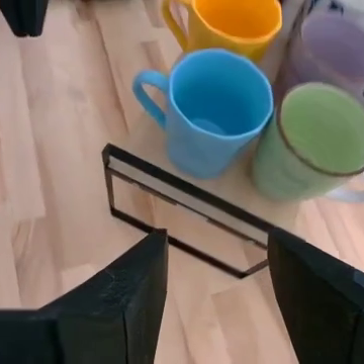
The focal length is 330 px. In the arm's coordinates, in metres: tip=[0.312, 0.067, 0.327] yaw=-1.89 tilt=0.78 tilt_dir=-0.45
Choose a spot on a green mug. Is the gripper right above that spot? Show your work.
Green mug: pixel (318, 136)
Going straight down, the gripper lands at: (163, 303)
Offset right in the image ~ 0.126 m
Offset up in the image ~ 0.134 m
Image right, in the arm's axes = (cos(yaw), sin(yaw)) = (cos(-1.89), sin(-1.89)) = (-0.314, -0.949)
Image up, in the arm's axes = (-sin(yaw), cos(yaw)) = (0.949, -0.314)
Move = offset right * image right + offset up * image up = 0.126 * (-0.314, -0.949) + 0.134 * (0.949, -0.314) = (0.088, -0.162) m
New position = tip + move = (0.312, 0.067) + (0.088, -0.162) = (0.400, -0.095) m
Distance to move = sqrt(0.088**2 + (-0.162)**2) = 0.184 m
Lined up (within 0.02 m)? 0.184 >= 0.02, so no
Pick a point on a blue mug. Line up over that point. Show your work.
Blue mug: pixel (208, 96)
Going straight down, the gripper lands at: (163, 303)
Offset right in the image ~ 0.025 m
Offset up in the image ~ 0.175 m
Image right, in the arm's axes = (cos(yaw), sin(yaw)) = (cos(-1.89), sin(-1.89)) = (-0.314, -0.949)
Image up, in the arm's axes = (-sin(yaw), cos(yaw)) = (0.949, -0.314)
Move = offset right * image right + offset up * image up = 0.025 * (-0.314, -0.949) + 0.175 * (0.949, -0.314) = (0.158, -0.079) m
New position = tip + move = (0.312, 0.067) + (0.158, -0.079) = (0.470, -0.012) m
Distance to move = sqrt(0.158**2 + (-0.079)**2) = 0.177 m
Lined up before moving (within 0.02 m)? 0.177 >= 0.02, so no
